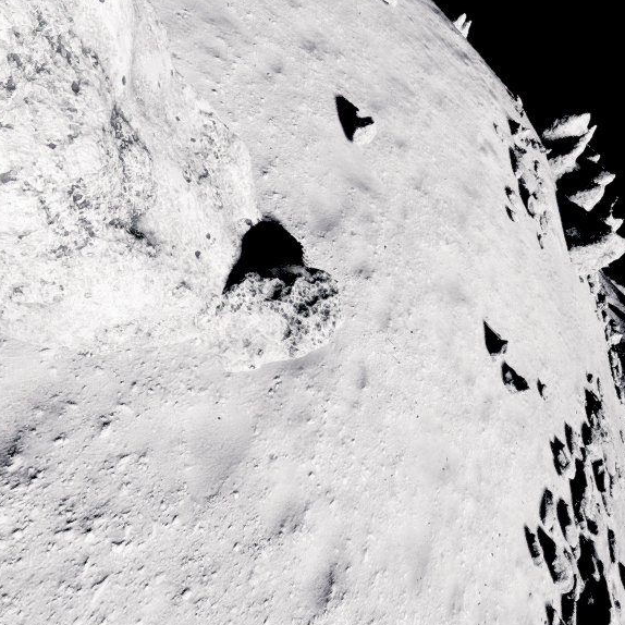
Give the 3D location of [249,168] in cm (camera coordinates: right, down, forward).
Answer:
(-94, -217, 512)

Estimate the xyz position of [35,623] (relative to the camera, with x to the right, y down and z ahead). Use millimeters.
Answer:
(-2293, 2567, 2895)

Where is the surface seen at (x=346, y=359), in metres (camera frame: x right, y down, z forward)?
(0.58, 0.80, 6.02)

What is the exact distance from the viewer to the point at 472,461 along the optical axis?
7.89 meters

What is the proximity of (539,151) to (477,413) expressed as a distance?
19783 mm

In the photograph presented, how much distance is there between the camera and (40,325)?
10.5ft

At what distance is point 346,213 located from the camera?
22.7 feet

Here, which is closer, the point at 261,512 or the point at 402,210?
the point at 261,512

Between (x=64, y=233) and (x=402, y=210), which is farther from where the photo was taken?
(x=402, y=210)

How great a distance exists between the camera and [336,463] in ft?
17.6

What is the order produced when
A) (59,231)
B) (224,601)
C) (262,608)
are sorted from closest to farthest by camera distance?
1. (59,231)
2. (224,601)
3. (262,608)

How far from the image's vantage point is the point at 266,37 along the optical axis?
656 centimetres

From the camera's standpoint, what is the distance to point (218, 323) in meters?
4.28

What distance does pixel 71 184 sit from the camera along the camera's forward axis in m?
2.53

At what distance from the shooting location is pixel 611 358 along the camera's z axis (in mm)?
25542

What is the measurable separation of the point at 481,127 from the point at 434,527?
46.1 ft

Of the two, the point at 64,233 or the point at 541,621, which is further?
the point at 541,621

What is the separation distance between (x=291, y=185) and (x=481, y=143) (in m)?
10.8

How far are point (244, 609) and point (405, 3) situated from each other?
1646 cm

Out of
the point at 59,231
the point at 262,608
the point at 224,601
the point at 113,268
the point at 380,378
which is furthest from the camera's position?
the point at 380,378

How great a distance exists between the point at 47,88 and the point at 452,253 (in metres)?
9.17

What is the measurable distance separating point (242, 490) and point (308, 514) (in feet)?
3.67

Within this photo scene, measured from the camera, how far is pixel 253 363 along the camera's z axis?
459 centimetres
